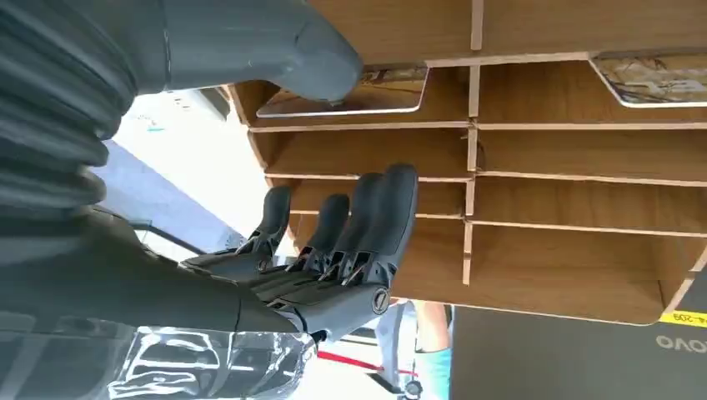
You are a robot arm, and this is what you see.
Locate the yellow sticker with one point. Return JSON. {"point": [684, 318]}
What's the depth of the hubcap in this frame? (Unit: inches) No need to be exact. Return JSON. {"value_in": null}
Depth of point x=680, y=326 from the viewer? (Unit: inches) No need to be exact. Return JSON. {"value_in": 11}
